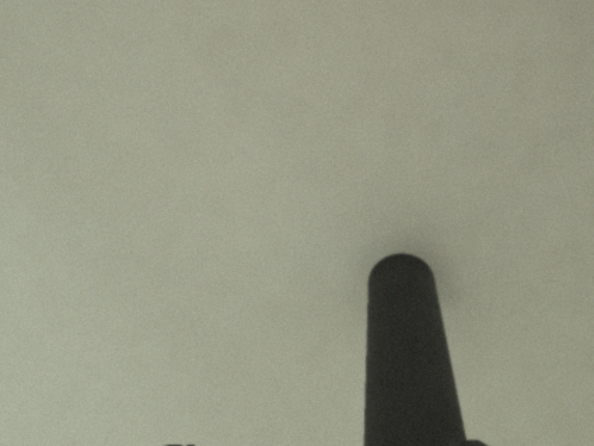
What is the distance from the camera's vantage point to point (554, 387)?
847 millimetres

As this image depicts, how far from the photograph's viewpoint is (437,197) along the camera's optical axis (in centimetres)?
76.8

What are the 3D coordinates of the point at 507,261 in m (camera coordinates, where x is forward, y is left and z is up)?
(0.788, -0.277, -0.051)

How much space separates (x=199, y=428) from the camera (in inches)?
37.23

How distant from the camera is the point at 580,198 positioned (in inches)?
29.38

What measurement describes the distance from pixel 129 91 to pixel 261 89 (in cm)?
16.4

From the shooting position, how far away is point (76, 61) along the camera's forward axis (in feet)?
2.503

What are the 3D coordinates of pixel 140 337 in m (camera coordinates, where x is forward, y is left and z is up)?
(0.897, 0.226, -0.166)

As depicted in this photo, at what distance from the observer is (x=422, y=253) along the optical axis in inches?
31.41

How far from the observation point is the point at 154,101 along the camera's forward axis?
30.28 inches

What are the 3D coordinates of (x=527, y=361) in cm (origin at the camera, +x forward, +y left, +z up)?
(83.7, -32.4, -19.4)

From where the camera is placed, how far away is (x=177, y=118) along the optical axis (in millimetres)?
773

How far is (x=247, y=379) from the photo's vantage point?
90.2 cm
